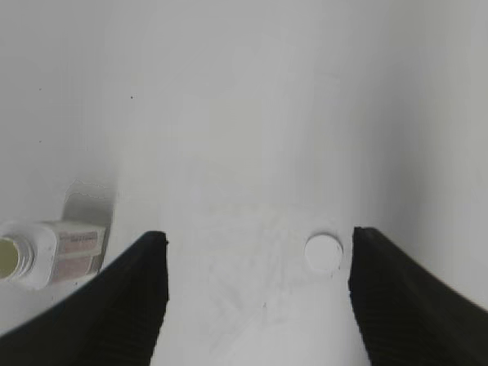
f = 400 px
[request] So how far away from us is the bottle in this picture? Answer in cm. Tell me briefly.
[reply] It's roughly 36.0 cm from the lens.
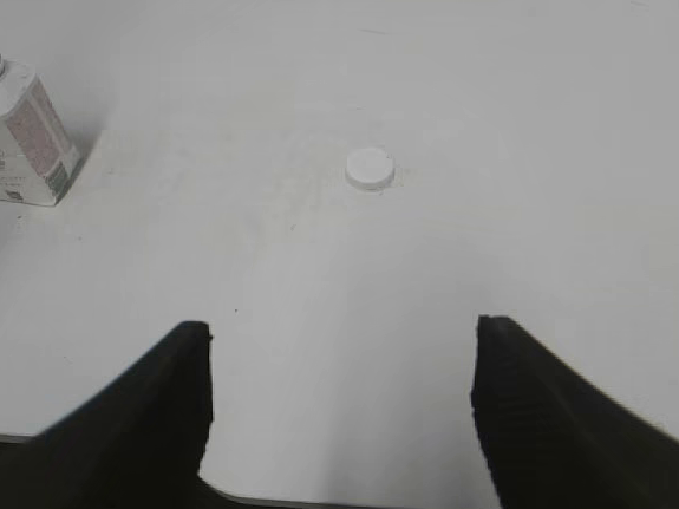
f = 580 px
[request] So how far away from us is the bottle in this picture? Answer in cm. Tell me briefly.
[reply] It's roughly 41.1 cm from the lens.
